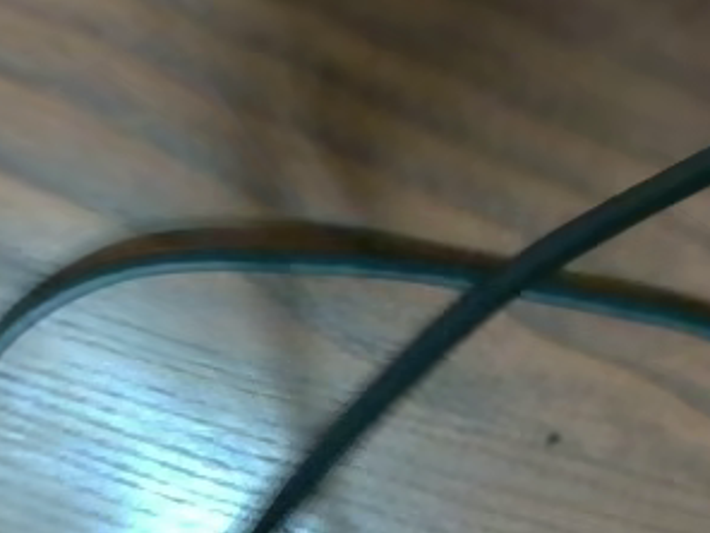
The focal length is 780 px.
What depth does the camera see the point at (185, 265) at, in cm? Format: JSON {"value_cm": 14.3}
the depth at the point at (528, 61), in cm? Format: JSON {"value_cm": 14.3}
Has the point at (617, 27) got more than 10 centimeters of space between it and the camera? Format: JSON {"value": true}
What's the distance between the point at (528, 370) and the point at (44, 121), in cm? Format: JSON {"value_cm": 10.1}
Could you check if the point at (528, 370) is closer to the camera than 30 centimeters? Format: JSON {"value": true}
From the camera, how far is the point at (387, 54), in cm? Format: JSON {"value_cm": 14.0}
